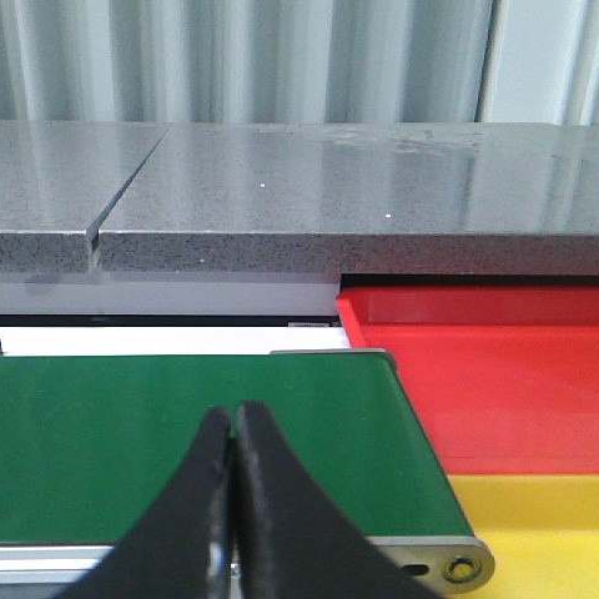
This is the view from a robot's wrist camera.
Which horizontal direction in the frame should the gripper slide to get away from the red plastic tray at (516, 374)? left
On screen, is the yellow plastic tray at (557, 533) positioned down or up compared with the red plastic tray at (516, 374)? down
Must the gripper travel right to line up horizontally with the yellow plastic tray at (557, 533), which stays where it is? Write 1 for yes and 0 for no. 1
